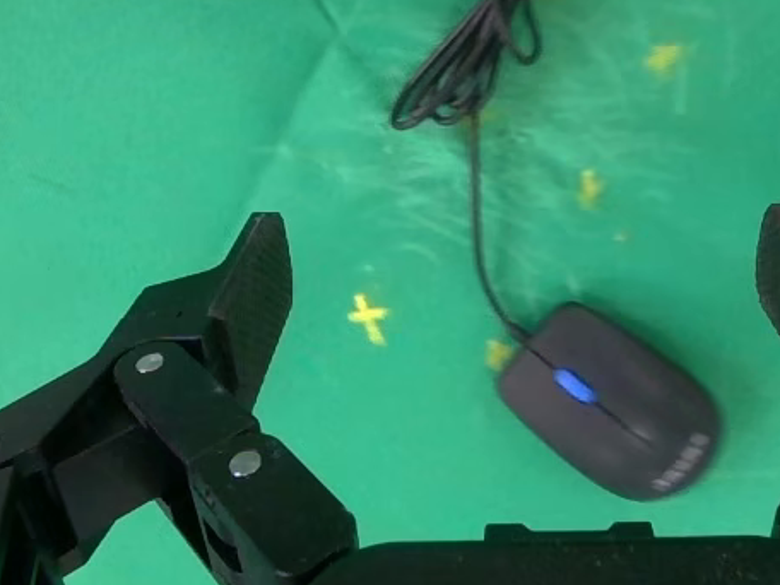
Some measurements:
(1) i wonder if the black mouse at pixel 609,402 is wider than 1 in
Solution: Yes.
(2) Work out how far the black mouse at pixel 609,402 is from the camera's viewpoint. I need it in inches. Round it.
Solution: 12 in.
